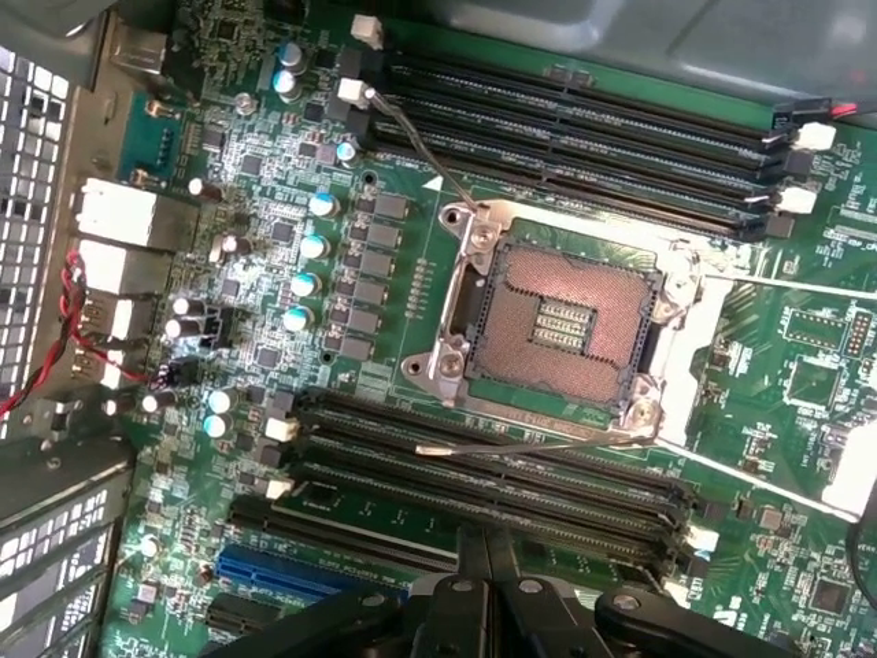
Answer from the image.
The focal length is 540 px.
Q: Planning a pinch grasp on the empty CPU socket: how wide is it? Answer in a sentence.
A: It measures about 5.8 centimetres.
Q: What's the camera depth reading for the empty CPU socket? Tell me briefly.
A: 19.4 centimetres, roughly.
